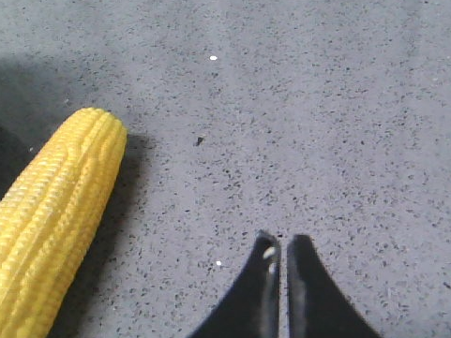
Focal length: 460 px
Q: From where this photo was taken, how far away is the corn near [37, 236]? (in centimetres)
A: 22.3 centimetres
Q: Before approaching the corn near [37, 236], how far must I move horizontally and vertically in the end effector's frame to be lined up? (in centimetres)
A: Left: 11.8 centimetres; down: 5.0 centimetres
